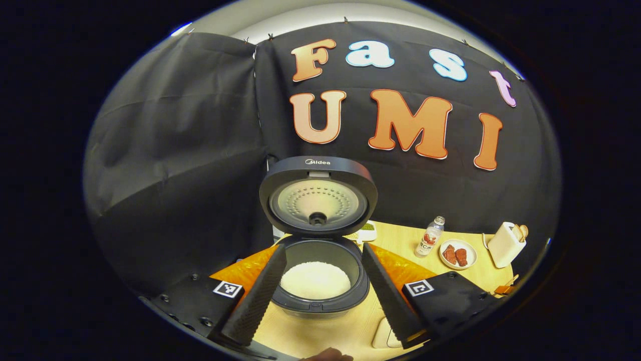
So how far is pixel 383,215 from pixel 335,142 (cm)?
49.3 centimetres
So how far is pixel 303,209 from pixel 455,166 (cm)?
68.9 centimetres
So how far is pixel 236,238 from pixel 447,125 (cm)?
136.0 centimetres
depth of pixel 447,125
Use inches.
19.3 inches
